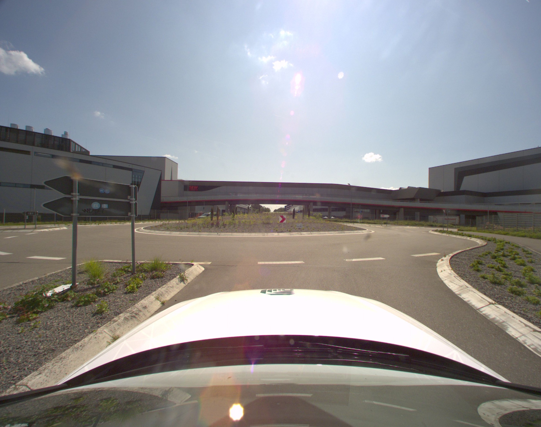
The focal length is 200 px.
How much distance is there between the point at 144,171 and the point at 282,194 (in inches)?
1467

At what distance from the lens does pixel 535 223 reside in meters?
16.7

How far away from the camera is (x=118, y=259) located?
6566 mm

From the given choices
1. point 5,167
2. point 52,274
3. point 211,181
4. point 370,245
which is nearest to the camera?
point 52,274

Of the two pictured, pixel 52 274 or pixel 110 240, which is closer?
pixel 52 274

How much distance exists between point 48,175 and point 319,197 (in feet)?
197

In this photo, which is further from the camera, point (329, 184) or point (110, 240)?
point (329, 184)

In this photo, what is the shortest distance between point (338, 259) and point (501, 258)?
233 inches

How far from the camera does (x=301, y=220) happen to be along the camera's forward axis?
21.6 meters

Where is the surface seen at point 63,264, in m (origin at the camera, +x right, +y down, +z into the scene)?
(-6.12, 1.49, 5.89)

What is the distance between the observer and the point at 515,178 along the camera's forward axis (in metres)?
74.6

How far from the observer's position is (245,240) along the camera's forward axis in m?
10.9

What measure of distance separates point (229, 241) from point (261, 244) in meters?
1.93

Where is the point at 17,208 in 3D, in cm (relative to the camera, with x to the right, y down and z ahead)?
(-4641, -67, 3661)

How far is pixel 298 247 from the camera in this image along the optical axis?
899 centimetres

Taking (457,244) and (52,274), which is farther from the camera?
(457,244)

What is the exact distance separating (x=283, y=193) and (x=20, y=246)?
209ft

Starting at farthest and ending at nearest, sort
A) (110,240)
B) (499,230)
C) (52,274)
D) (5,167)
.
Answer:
(5,167) > (499,230) > (110,240) > (52,274)

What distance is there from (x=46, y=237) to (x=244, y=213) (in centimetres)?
2244

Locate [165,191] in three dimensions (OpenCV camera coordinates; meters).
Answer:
(-37.30, -7.11, 69.31)

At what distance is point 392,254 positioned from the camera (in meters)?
7.88

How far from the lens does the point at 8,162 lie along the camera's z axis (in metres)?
35.9

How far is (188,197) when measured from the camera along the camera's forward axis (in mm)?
58402
